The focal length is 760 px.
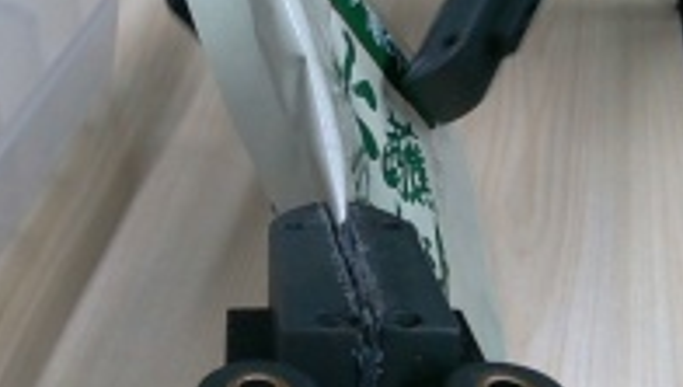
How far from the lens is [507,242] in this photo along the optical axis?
264 mm

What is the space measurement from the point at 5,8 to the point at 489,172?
182 mm

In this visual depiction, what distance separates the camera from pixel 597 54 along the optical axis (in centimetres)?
34.3

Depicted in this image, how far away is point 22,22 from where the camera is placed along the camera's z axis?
0.258 metres

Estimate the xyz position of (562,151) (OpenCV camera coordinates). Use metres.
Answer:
(0.083, -0.016, 0.299)

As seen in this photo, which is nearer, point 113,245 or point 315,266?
point 315,266

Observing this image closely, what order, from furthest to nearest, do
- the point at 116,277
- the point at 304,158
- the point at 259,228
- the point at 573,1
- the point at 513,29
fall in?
the point at 573,1 > the point at 259,228 > the point at 116,277 > the point at 513,29 > the point at 304,158

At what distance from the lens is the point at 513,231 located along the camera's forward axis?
0.878 ft

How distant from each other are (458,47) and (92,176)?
0.139 metres

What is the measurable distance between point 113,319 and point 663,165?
0.707ft

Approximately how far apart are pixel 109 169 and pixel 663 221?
0.651 feet

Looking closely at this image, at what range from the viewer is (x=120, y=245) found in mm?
232

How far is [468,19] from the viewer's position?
0.531 feet

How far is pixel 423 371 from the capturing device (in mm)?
77

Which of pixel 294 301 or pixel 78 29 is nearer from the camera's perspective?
pixel 294 301

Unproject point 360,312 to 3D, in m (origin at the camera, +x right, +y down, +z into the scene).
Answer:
(0.002, 0.013, 0.080)

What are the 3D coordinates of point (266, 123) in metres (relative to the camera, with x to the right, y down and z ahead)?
(-0.011, -0.010, 0.104)

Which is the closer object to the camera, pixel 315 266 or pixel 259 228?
pixel 315 266

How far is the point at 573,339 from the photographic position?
0.799 ft

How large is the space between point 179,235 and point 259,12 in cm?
14.8

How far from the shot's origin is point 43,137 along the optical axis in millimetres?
217

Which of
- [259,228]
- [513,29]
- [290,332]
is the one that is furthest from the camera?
[259,228]
